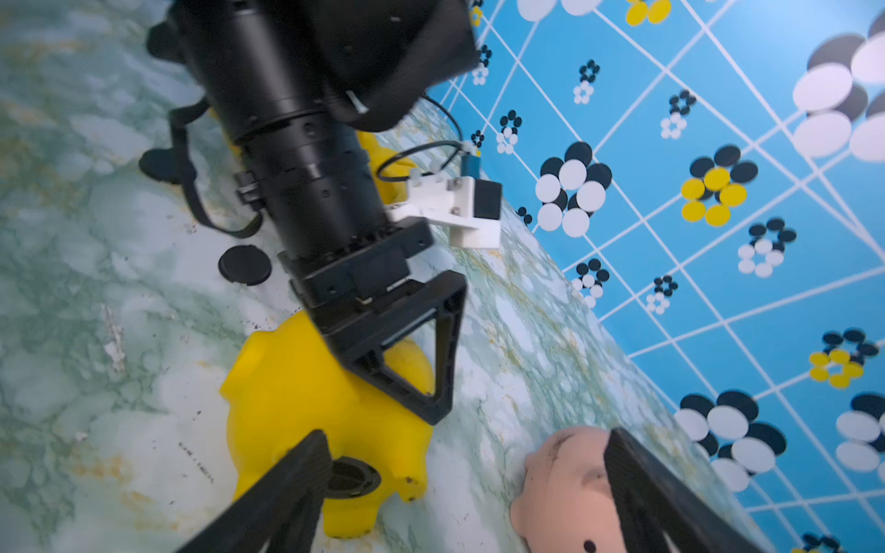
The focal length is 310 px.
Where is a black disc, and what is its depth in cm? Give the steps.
Pixel: (244, 263)
Opposite edges: (241, 283), (249, 244)
Apparent size = √((249 − 241)² + (283 − 244)²) = 40 px
Physical size ≈ 3.5 cm
Depth = focal length × physical size / apparent size = 310 × 3.5 / 40 = 27.1 cm
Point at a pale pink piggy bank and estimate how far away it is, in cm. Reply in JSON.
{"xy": [563, 515], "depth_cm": 21.5}
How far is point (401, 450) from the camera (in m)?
0.158
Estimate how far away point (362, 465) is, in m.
0.155
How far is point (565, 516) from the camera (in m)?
0.214
